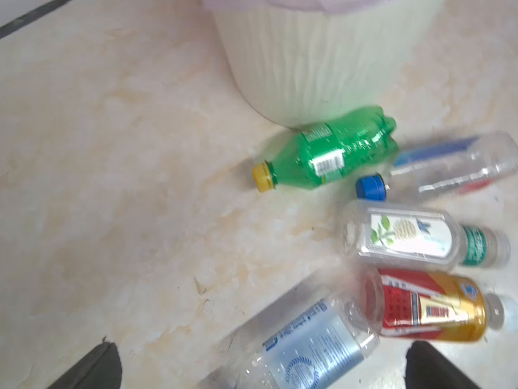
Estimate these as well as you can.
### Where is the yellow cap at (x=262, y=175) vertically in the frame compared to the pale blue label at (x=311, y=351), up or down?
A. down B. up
B

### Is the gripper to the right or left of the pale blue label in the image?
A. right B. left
B

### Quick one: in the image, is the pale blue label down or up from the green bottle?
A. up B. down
B

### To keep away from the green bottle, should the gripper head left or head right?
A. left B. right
A

